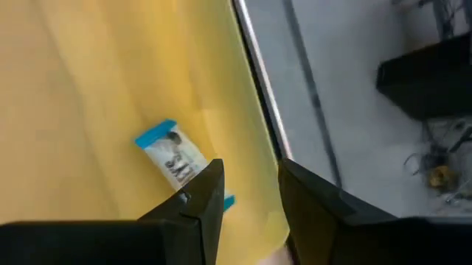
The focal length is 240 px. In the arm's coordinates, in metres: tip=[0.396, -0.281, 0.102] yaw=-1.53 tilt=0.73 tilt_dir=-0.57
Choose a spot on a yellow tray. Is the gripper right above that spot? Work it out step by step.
Yellow tray: at (116, 65)
Spot straight below the gripper: (191, 176)
Gap right in the image ≈ -0.063 m
Gap up in the image ≈ 0.081 m
Image right, in the arm's axes = (cos(yaw), sin(yaw)) = (cos(-1.53), sin(-1.53)) = (0.041, -0.999)
Image up, in the arm's axes = (-sin(yaw), cos(yaw)) = (0.999, 0.041)
Move = gap right × image right + gap up × image up = -0.063 × (0.041, -0.999) + 0.081 × (0.999, 0.041) = (0.078, 0.066) m
New position = tip + move = (0.396, -0.281) + (0.078, 0.066) = (0.474, -0.215) m
Distance to move = √(0.078² + 0.066²) = 0.102 m
Lined up (within 0.02 m)? 0.102 ≥ 0.02, so no
